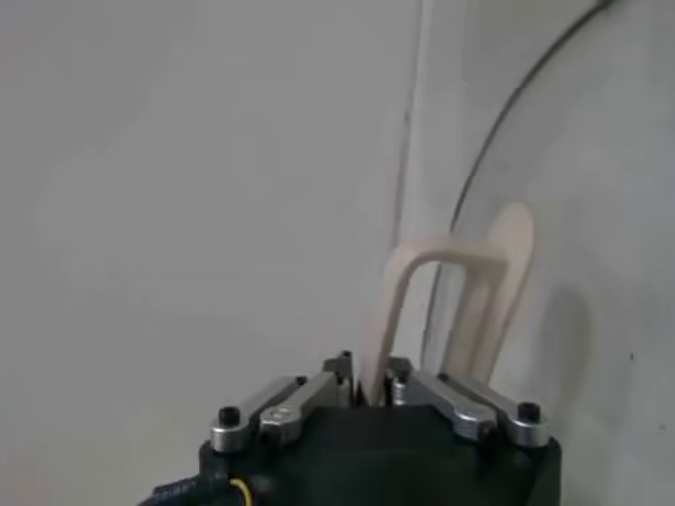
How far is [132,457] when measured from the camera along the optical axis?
0.590 metres

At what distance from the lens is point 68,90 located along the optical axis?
488 millimetres

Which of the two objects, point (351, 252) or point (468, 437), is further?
point (351, 252)

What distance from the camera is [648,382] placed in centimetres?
15.1

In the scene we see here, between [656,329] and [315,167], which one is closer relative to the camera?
[656,329]

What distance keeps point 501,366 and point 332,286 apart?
319 millimetres

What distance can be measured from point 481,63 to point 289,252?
0.310m

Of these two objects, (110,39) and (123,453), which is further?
(123,453)

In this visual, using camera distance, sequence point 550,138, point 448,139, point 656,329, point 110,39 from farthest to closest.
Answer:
point 110,39 > point 448,139 > point 550,138 > point 656,329

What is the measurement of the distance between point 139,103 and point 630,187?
19.08 inches

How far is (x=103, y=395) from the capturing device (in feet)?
1.866

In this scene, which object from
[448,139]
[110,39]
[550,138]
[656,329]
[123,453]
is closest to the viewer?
[656,329]

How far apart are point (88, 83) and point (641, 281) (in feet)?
1.761

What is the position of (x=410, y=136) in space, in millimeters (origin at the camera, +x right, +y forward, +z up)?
(82, 506, 130)

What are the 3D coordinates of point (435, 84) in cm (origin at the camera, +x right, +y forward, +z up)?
(9.2, 42.3, 15.7)

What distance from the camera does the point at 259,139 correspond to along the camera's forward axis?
0.512m

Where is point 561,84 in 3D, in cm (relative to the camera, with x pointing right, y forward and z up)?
(10.6, 21.2, 8.0)

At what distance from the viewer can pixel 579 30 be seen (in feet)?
0.657

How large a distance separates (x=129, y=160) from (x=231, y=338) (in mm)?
240

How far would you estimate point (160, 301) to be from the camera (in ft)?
1.794

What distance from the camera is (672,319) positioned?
0.143 meters

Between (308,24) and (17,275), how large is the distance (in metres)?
0.442

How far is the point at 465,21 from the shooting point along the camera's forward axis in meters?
0.346
